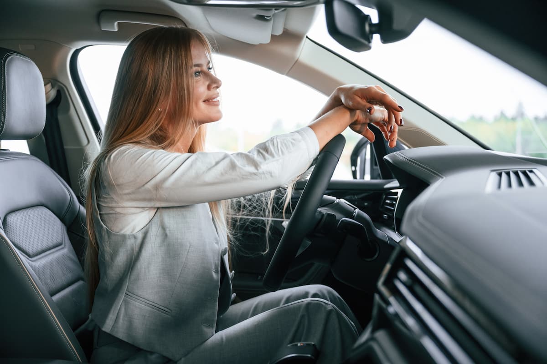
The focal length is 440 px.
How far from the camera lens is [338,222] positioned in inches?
48.5

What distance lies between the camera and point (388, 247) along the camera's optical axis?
1268 millimetres

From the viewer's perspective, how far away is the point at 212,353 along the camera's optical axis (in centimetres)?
95

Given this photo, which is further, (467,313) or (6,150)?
(6,150)

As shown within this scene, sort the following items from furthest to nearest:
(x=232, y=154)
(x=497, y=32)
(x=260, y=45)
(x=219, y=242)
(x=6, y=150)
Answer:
(x=260, y=45) > (x=6, y=150) > (x=219, y=242) > (x=232, y=154) > (x=497, y=32)

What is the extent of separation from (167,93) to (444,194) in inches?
28.6

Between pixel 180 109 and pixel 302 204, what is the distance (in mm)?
401

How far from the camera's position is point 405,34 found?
1.96 feet

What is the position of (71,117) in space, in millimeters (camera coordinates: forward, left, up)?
(2285, 1049, 335)

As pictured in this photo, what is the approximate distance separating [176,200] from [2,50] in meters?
0.78

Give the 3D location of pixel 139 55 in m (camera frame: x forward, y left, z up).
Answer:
(1.14, 0.35, 0.33)

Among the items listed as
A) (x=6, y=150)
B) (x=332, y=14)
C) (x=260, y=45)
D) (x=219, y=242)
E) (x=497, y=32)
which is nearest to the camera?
(x=497, y=32)

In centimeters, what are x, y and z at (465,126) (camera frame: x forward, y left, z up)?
(143, -63, 18)

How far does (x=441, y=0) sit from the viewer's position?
0.46 metres

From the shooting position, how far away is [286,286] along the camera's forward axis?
1.87 metres

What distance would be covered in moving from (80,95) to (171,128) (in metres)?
1.41

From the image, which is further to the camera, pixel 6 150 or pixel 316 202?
pixel 6 150

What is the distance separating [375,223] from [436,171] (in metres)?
0.70

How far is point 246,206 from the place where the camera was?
1951 millimetres

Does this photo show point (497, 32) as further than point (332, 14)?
No

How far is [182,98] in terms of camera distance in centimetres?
112

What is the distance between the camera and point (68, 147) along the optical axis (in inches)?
91.2

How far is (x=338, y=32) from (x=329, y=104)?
54 cm
